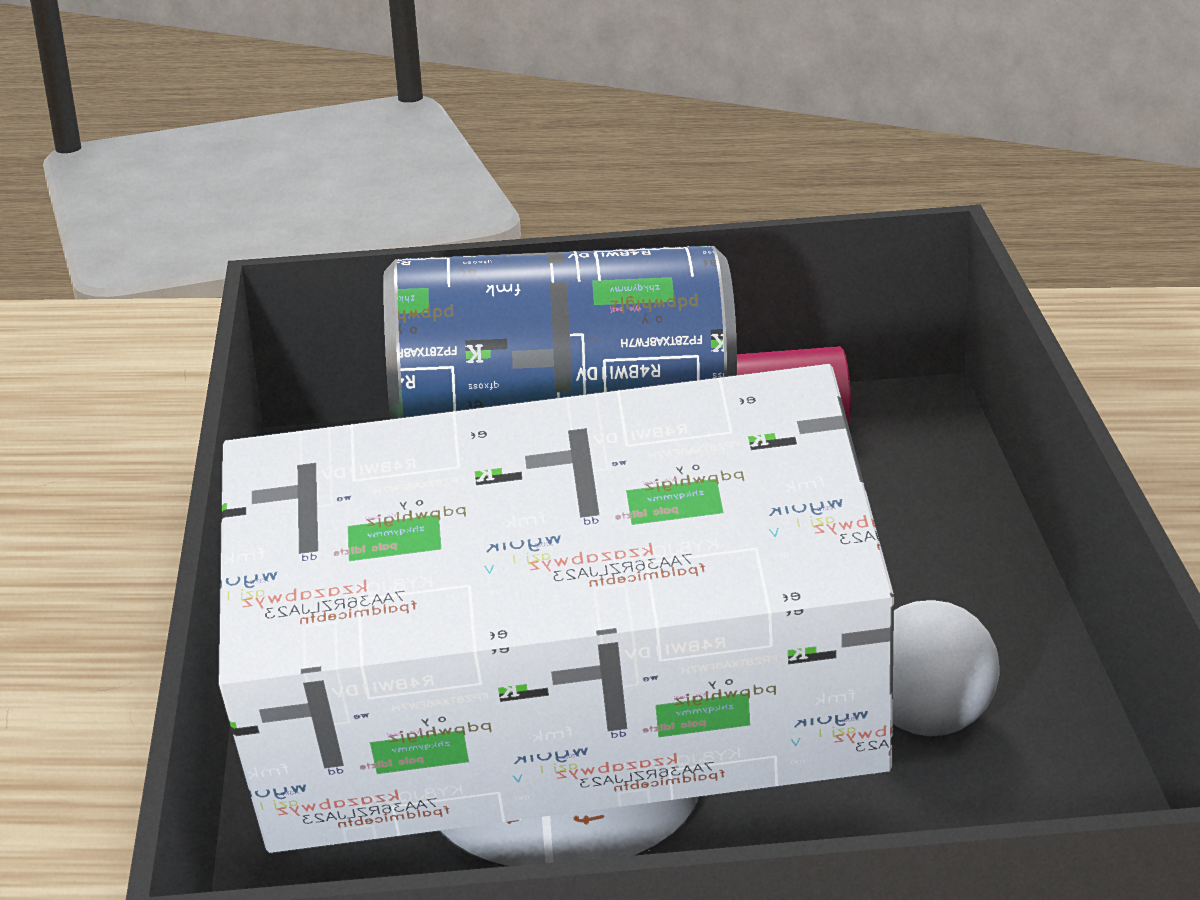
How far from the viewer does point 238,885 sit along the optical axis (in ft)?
2.312

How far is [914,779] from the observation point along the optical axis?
0.734 meters

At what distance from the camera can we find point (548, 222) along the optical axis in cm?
349.9

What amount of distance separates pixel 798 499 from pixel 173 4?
154.01 inches

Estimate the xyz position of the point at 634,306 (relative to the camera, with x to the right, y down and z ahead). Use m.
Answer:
(0.012, -0.050, 0.821)

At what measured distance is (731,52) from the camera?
385.9 centimetres

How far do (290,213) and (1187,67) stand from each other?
1.661m

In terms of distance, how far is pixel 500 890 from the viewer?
58.8cm

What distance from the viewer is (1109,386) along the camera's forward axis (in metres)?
0.965

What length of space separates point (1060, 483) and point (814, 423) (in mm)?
177

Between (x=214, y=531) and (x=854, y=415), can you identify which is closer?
(x=214, y=531)

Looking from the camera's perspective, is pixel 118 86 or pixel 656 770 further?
pixel 118 86

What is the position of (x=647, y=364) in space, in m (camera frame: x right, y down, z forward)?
(0.016, -0.030, 0.821)

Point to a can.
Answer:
(553, 325)

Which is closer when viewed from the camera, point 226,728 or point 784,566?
point 784,566

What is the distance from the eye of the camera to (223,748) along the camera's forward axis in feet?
2.482

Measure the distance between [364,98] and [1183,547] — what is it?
3.278 m

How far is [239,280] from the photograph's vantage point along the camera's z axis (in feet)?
3.009
